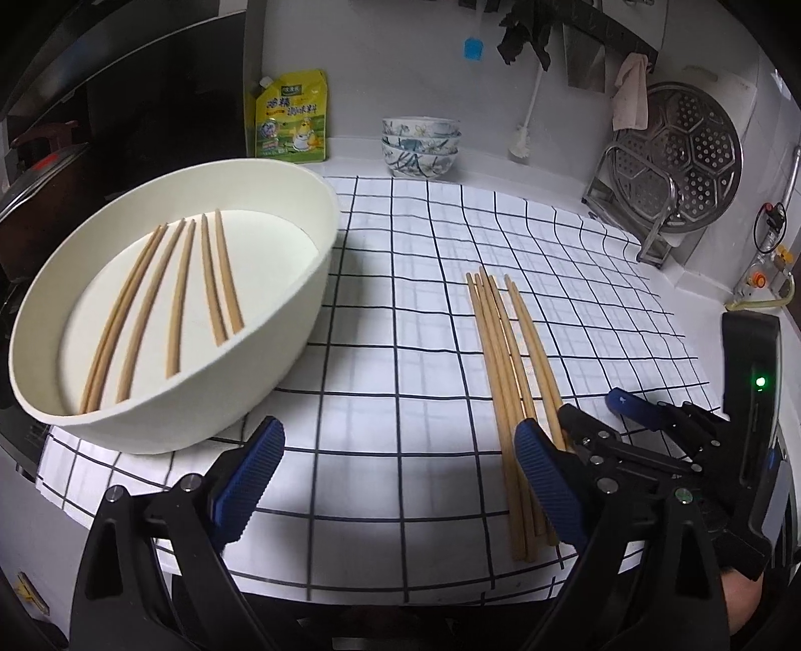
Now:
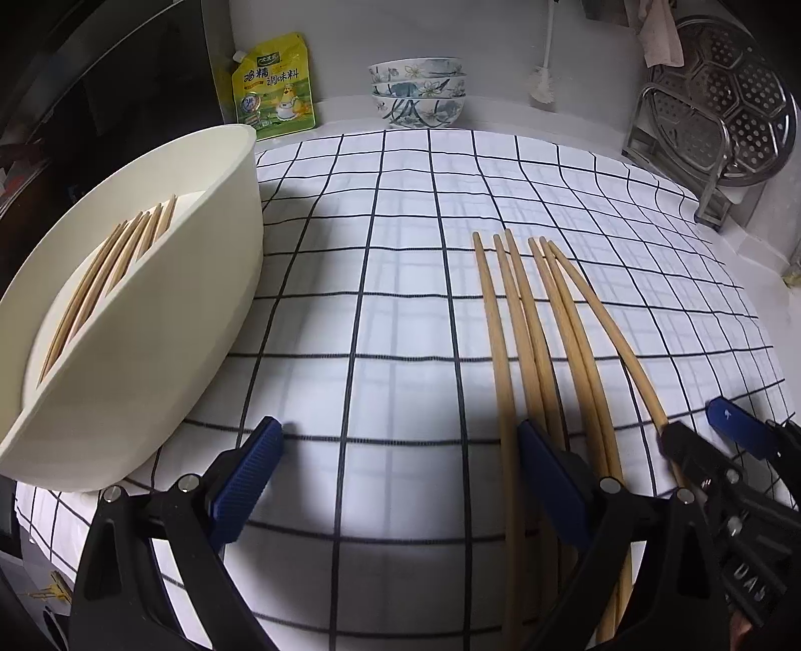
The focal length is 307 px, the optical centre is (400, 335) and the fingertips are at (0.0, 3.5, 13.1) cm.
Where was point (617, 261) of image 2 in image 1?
[563, 294]
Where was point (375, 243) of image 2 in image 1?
[397, 274]
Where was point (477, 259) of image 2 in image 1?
[469, 291]
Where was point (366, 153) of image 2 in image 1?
[378, 197]
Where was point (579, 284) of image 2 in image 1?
[534, 310]
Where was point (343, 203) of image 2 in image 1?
[368, 239]
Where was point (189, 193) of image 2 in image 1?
[234, 210]
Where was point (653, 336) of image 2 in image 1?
[586, 345]
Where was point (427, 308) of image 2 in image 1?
[438, 321]
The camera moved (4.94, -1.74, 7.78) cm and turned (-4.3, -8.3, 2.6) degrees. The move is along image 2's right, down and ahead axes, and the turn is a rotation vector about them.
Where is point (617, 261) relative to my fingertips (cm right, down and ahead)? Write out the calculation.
Match in image 1: (563, 294)
Lens distortion: too large to triangulate
Estimated depth ≈ 18.4 cm
Right of the camera ≈ 16.3 cm
Down from the camera ≈ -5.6 cm
Offset = (right, down, depth) - fingertips = (16.3, -5.6, 18.4) - (0.0, 3.5, 13.1) = (16.3, -9.1, 5.3) cm
Would closing now pinch that exact spot? no
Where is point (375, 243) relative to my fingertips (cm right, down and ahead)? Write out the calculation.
Match in image 1: (397, 274)
Lens distortion: small
Without the rotation = (397, 274) rotated by (4.3, 8.3, -2.6) degrees = (439, 248)
Parallax in x = 439 - 375 = 64 px
Pixels from centre = 439 - 400 = 39 px
Depth = (focal length * move right - pixels from centre * move ahead) / parallax = (307 * 4.94 - 39 * 7.78) / 64 = (1516.58 - 303.42) / 64 = 1213.16 / 64 = 19.0 cm
Right of the camera ≈ -1.6 cm
Down from the camera ≈ -6.0 cm
Offset = (right, down, depth) - fingertips = (-1.6, -6.0, 19.0) - (0.0, 3.5, 13.1) = (-1.6, -9.5, 5.9) cm
Would closing now pinch that exact spot? no
